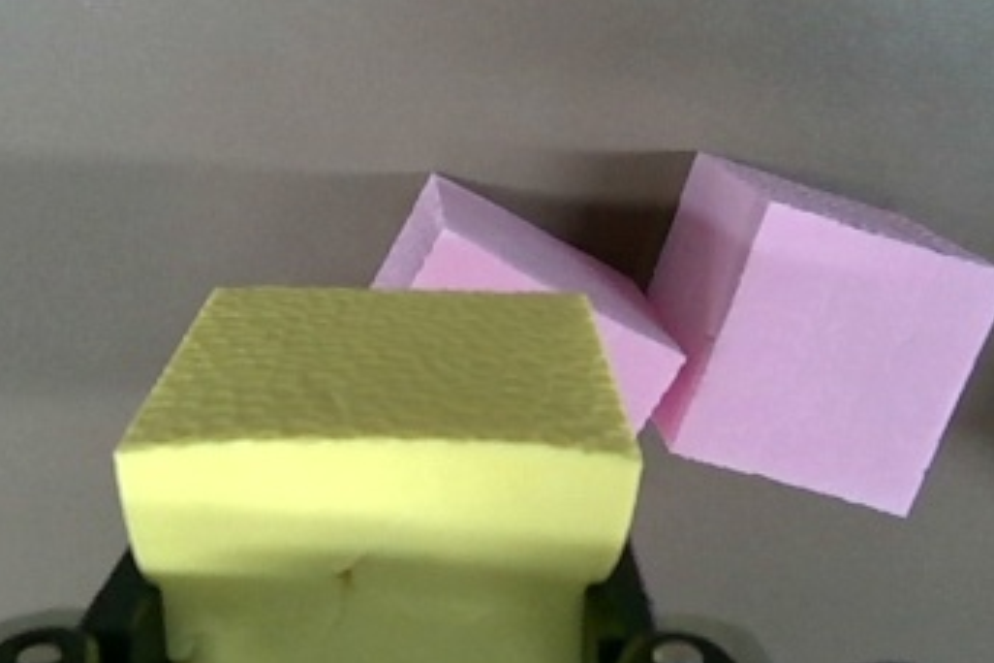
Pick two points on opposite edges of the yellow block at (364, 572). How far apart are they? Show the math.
True span ≈ 5.4 cm
Opposite edges: (149, 572), (603, 572)
Apparent span = 603 - 149 = 454 px
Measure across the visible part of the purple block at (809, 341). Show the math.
True span ≈ 7.6 cm
Opposite edges: (652, 291), (960, 390)
Apparent span = √((960 - 652)² + (390 - 291)²) = 324 px
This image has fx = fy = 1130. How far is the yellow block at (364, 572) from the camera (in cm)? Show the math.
Distance = focal length × true span / apparent span = 1130 × 5.4 / 454 = 13.4 cm
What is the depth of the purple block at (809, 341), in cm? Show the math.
Distance = focal length × true span / apparent span = 1130 × 7.6 / 324 = 26.5 cm
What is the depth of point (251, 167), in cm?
29.8
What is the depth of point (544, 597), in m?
0.13
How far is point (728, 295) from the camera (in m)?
0.25
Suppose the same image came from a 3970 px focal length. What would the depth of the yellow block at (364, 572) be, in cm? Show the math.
Distance = focal length × true span / apparent span = 3970 × 5.4 / 454 = 47.2 cm
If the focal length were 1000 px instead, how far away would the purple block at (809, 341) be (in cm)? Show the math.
Distance = focal length × true span / apparent span = 1000 × 7.6 / 324 = 23.5 cm
